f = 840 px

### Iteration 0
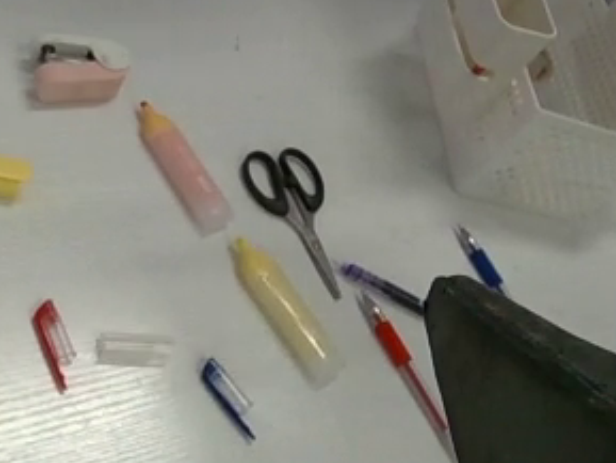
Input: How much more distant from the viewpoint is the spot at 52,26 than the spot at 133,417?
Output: roughly 123 mm
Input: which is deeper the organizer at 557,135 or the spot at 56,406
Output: the organizer at 557,135

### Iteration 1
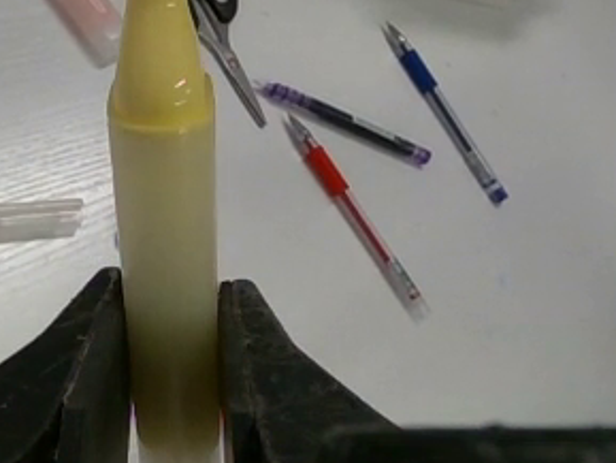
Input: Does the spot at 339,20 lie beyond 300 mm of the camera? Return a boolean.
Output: true
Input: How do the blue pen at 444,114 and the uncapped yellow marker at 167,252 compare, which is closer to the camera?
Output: the uncapped yellow marker
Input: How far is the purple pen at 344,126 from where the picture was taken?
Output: roughly 492 mm
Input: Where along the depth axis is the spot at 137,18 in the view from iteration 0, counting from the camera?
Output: roughly 598 mm

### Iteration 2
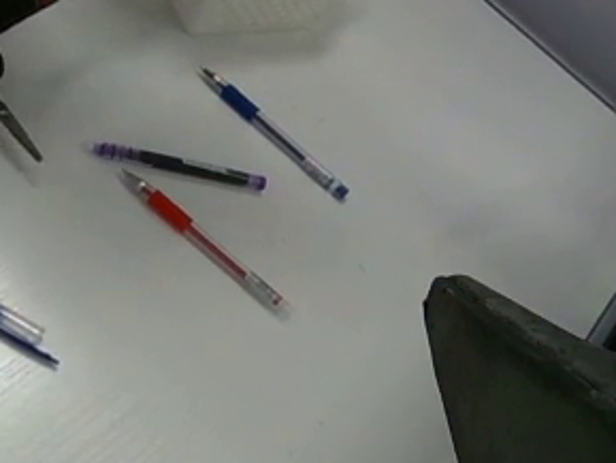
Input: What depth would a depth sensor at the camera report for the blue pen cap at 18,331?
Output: roughly 415 mm

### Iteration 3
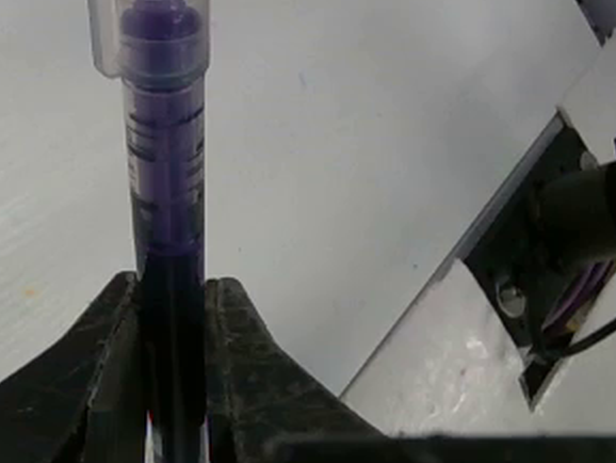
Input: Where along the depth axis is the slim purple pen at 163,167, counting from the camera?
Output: roughly 105 mm

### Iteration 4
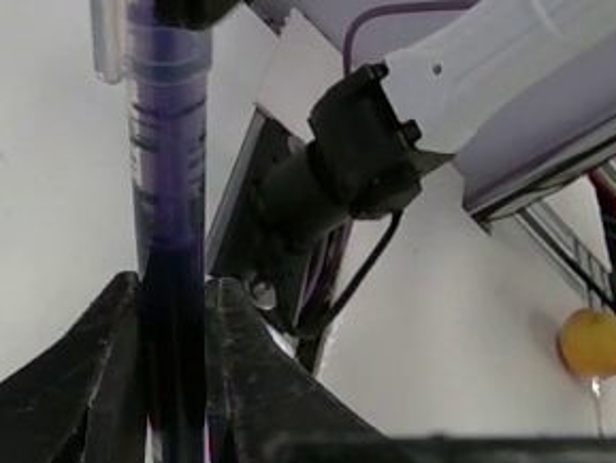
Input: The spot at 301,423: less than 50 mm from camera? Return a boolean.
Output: false
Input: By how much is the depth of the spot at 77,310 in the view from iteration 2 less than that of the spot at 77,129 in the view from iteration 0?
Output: 75 mm
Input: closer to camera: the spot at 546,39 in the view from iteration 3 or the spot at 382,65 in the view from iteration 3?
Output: the spot at 382,65 in the view from iteration 3
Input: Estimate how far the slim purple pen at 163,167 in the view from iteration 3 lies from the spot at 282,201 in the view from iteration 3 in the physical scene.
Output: roughly 340 mm
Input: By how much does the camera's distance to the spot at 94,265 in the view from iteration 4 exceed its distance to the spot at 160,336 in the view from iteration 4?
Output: roughly 356 mm
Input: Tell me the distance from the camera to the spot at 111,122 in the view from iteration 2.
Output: roughly 524 mm
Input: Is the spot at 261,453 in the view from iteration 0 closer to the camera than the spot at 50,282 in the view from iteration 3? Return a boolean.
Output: false
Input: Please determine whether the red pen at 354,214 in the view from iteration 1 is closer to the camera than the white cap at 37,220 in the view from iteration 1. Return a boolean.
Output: false
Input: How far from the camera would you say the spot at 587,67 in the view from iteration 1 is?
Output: roughly 655 mm
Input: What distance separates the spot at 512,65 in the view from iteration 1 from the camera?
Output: roughly 607 mm
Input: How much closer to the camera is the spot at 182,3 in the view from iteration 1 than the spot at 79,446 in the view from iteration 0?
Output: 308 mm
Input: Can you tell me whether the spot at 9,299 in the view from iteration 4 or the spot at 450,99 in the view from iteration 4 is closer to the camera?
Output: the spot at 9,299 in the view from iteration 4
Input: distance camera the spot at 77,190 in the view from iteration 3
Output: roughly 358 mm
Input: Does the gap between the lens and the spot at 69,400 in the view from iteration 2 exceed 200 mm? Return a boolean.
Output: true
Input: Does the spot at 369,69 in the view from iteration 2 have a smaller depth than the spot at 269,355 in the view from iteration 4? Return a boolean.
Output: false
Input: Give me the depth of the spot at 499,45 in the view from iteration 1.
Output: roughly 607 mm
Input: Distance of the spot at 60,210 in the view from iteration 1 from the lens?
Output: roughly 376 mm
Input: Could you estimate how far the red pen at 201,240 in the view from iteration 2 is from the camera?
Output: roughly 500 mm
